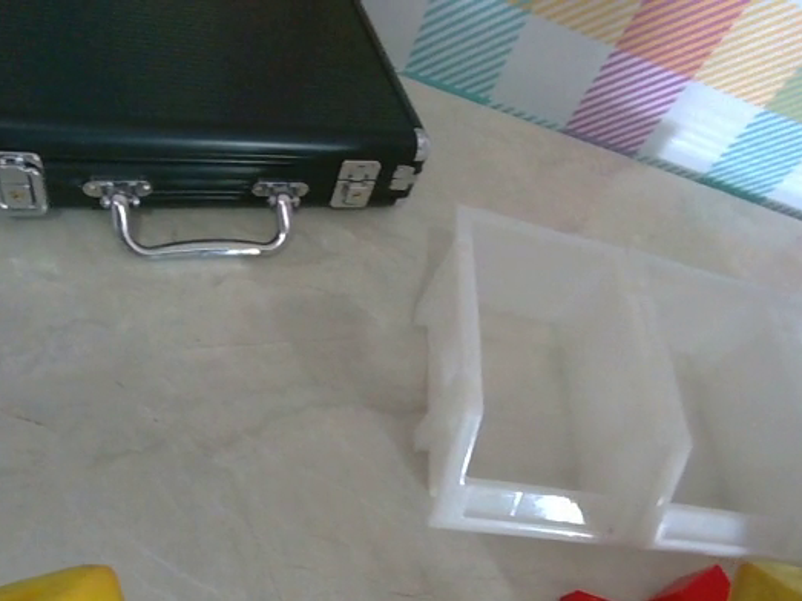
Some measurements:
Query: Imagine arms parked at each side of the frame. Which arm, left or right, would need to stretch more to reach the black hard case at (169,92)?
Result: right
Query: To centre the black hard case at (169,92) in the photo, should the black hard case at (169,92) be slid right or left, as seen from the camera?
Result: right
